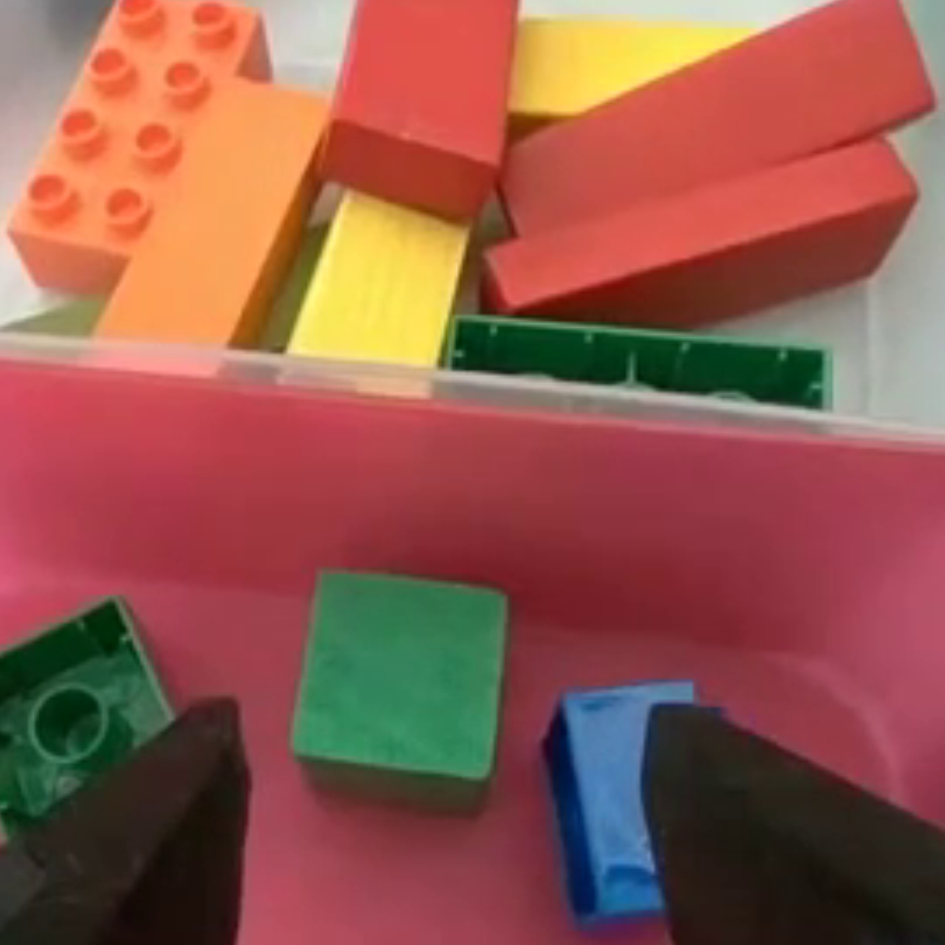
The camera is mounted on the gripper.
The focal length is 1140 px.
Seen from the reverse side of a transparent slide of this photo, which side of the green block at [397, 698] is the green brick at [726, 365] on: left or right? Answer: left
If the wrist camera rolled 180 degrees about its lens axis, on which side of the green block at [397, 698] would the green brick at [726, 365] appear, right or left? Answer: left
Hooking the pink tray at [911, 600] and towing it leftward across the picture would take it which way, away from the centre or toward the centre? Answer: toward the centre
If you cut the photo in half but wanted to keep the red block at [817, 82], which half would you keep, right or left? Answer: right
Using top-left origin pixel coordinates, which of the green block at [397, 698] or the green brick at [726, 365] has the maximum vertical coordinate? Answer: the green block
